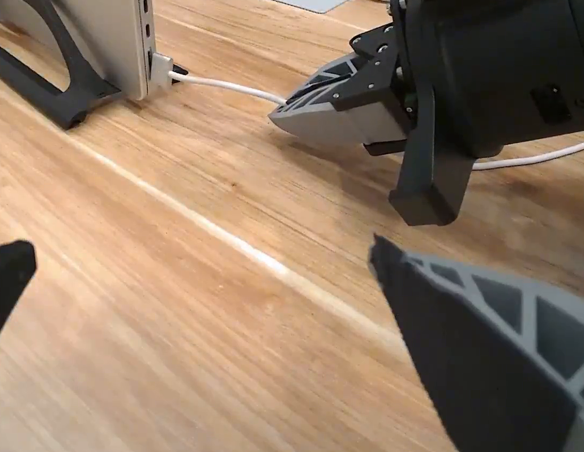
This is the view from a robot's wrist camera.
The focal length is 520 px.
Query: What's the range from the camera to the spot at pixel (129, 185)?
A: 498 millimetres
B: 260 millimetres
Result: B
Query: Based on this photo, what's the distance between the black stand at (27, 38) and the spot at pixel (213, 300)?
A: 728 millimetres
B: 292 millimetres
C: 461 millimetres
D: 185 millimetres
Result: B
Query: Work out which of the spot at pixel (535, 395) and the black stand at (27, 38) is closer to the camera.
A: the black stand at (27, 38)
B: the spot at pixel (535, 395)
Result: B
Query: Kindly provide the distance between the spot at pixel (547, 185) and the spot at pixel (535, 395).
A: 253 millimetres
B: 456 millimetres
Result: A
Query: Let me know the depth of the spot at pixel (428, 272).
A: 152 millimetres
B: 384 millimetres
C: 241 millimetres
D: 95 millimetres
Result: D
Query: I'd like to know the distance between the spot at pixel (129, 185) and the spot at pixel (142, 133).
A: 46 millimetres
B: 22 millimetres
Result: A
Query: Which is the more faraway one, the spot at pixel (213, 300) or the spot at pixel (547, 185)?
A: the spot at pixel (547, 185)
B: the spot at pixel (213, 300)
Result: A
